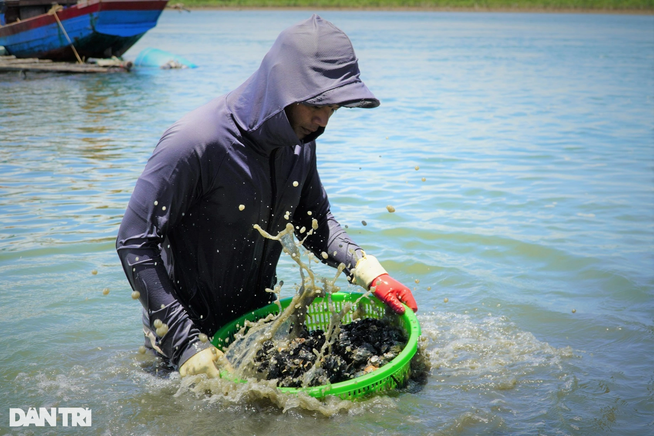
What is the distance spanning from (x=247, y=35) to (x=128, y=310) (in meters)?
33.4

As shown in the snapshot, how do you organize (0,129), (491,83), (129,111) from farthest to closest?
1. (491,83)
2. (129,111)
3. (0,129)

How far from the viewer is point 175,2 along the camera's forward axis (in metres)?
70.2

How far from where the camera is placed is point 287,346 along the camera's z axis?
3.06 m

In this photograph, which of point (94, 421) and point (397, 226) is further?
point (397, 226)

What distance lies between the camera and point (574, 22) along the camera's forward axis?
50188 mm

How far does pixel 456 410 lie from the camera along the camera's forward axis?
3.09 meters

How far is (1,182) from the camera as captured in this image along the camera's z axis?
7.27 meters

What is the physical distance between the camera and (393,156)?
9.23m

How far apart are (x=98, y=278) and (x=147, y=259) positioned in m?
2.67

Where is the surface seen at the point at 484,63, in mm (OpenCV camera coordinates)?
(6117, -5999, 22984)

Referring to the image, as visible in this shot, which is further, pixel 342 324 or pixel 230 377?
pixel 342 324

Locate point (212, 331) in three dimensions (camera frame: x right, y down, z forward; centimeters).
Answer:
(-60, 59, 308)

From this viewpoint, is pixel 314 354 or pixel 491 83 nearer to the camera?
pixel 314 354

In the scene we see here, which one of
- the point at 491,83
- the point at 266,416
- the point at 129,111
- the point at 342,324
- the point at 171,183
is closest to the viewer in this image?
the point at 171,183

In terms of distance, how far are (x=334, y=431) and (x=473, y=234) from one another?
11.9 ft

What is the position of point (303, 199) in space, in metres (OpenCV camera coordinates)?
(-0.13, -0.10, 3.18)

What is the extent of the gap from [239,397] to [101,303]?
2.14 meters

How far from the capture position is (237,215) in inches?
107

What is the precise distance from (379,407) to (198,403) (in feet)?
2.99

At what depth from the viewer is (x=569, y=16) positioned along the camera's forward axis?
60.2m

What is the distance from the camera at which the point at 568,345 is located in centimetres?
391

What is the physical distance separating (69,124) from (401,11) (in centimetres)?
6439
